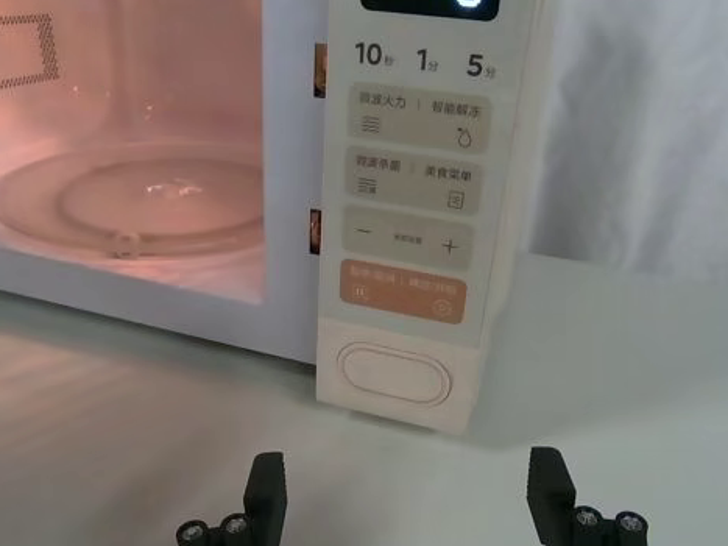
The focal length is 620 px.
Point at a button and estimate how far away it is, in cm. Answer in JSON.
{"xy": [404, 376], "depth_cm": 30.2}
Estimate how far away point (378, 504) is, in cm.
28.4
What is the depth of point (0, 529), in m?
0.256
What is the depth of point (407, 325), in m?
0.289
